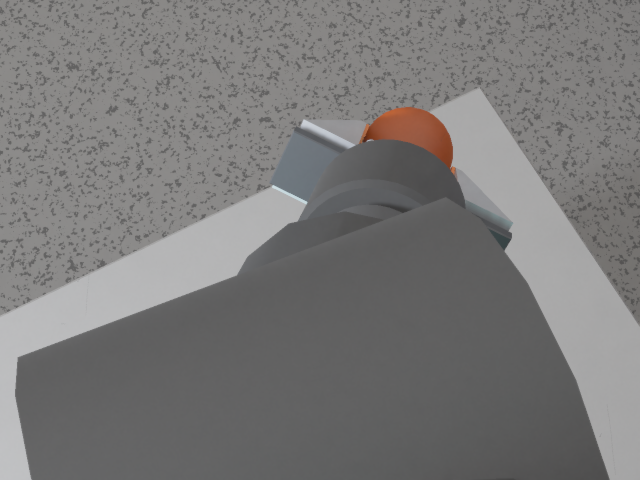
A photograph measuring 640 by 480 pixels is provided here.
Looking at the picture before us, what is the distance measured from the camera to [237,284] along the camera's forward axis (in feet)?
0.802

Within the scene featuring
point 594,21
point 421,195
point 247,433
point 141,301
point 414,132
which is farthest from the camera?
point 594,21

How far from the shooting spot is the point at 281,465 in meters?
0.208

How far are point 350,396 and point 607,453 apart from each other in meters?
0.515

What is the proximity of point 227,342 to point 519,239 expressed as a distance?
540 millimetres

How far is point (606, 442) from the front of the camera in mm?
687

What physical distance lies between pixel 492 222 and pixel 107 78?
3.860 feet

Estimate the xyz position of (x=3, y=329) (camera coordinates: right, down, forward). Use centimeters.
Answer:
(-21.0, 5.9, 71.5)

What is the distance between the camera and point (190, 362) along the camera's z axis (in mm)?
221

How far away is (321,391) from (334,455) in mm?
13

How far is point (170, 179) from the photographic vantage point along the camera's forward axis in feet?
4.744

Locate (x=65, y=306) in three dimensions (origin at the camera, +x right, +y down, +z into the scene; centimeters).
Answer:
(-17.0, 4.5, 72.1)

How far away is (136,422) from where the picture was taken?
0.212 metres

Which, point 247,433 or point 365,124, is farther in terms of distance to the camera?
point 365,124

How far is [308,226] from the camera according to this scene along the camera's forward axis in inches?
11.85

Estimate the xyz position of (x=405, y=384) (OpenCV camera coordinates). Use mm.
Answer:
(17, 29, 214)

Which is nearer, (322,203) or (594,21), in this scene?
(322,203)

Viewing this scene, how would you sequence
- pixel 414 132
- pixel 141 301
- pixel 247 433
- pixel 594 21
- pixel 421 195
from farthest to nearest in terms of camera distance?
pixel 594 21 → pixel 141 301 → pixel 414 132 → pixel 421 195 → pixel 247 433

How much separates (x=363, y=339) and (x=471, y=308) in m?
0.023

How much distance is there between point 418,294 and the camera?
8.84 inches

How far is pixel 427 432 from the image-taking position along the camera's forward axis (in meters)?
0.211

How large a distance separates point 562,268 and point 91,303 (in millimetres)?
319

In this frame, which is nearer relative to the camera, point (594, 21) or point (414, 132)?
point (414, 132)
